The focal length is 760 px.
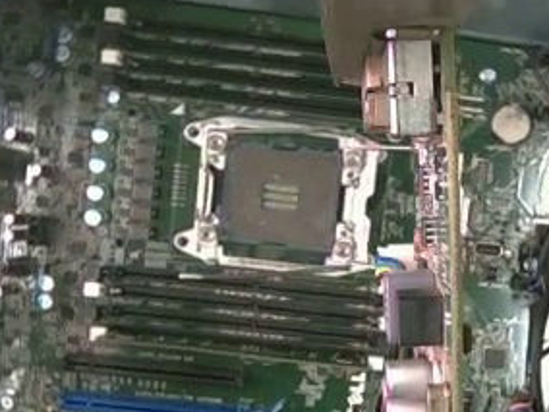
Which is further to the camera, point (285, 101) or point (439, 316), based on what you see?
point (285, 101)

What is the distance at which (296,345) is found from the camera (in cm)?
39.2

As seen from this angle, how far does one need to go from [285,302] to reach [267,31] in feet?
0.449

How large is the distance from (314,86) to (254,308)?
117 millimetres

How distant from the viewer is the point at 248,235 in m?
0.395

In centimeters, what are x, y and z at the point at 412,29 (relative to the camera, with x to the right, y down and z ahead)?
(2.1, -2.7, 11.8)

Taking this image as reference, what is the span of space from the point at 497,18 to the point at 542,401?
192mm

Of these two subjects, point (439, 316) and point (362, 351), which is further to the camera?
point (362, 351)

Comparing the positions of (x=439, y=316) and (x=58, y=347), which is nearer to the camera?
(x=439, y=316)

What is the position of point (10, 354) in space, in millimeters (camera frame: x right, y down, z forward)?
(-135, 78, 405)

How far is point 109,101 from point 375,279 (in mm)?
161

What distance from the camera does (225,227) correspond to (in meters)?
0.395

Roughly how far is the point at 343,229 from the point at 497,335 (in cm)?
9.9

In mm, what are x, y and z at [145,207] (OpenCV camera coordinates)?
(-63, 2, 395)

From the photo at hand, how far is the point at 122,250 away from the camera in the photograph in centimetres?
40.1

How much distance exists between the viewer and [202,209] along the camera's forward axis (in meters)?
0.396

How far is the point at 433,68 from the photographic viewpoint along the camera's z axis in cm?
11.8

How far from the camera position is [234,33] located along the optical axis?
1.302 ft

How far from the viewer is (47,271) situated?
40.3cm

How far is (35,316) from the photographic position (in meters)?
0.404

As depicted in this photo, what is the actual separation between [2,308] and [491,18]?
11.10 inches
